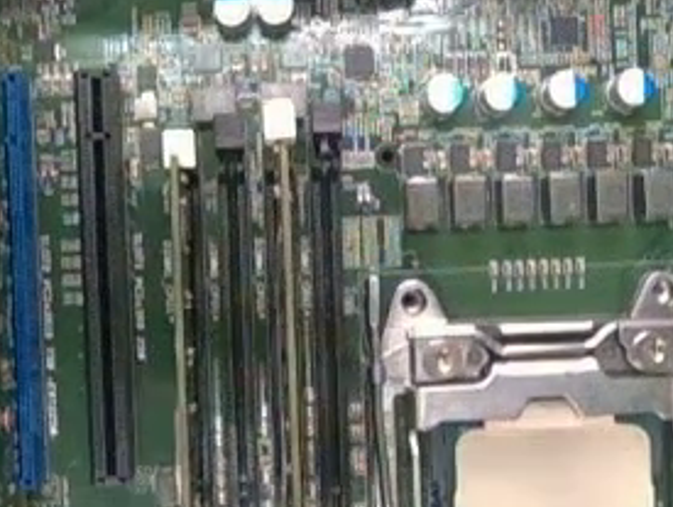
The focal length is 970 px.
Q: distance the spot at (615, 221) and the spot at (529, 172)
Measure in cm. Just the number.
A: 2.2
Q: Find out if the spot at (515, 1) is farther than 50 cm from the camera
(Y/N)
A: N
Q: how far is the spot at (47, 33) from the spot at (255, 265) in real life
Measure in cm. Just the number.
A: 7.0
Q: The spot at (515, 1) to the spot at (81, 331), how far in cm? Just the number.
A: 12.2
Q: How far does the camera sit from the spot at (529, 172) in cm? Just the number.
A: 22.0
Q: Depth to the spot at (255, 265), please. Measure in cm. Just the number.
A: 21.5
Q: I want to know how far the spot at (615, 221) is from the camera. Measure in cm. Just the number.
A: 22.0
